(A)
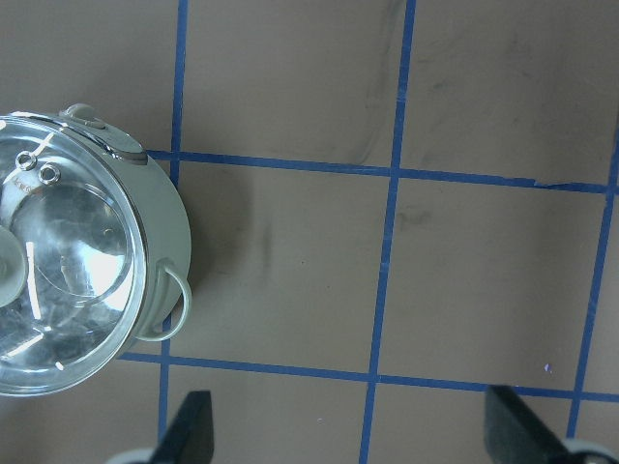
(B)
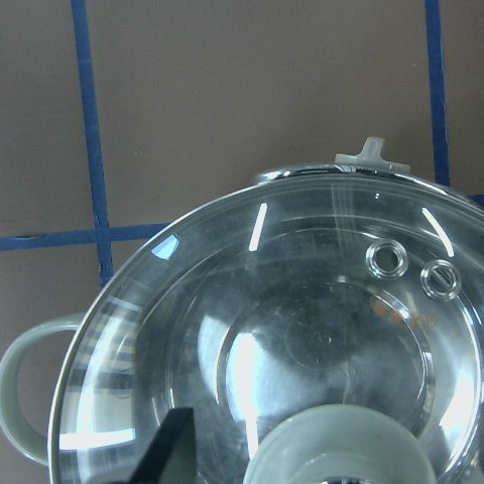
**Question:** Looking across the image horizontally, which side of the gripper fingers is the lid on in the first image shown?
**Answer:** Left.

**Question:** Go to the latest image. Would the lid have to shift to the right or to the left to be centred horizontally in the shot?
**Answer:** Left.

